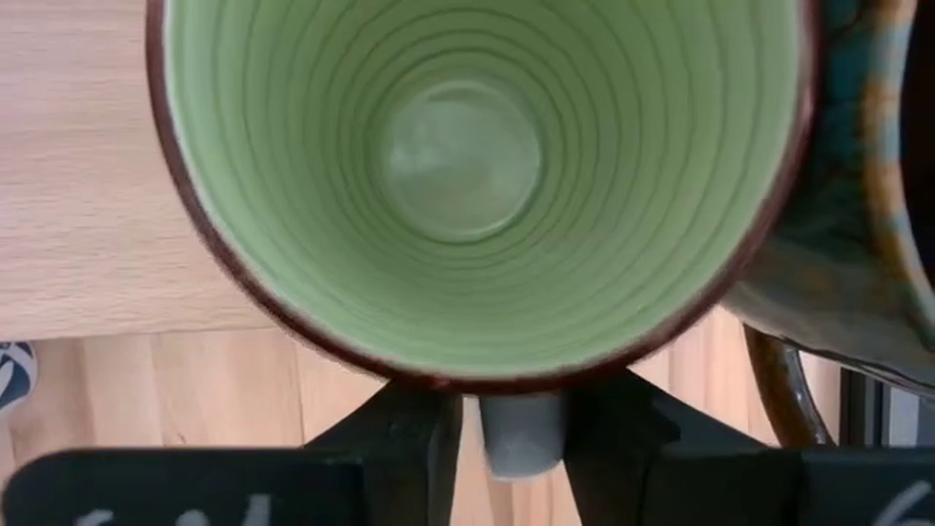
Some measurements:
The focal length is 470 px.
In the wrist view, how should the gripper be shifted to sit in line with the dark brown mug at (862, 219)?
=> right 4.4 cm and up 3.9 cm
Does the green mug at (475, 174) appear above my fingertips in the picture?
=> yes
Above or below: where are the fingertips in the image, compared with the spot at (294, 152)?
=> below
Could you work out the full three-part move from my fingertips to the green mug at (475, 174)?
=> left 0.7 cm, up 3.5 cm and forward 2.7 cm
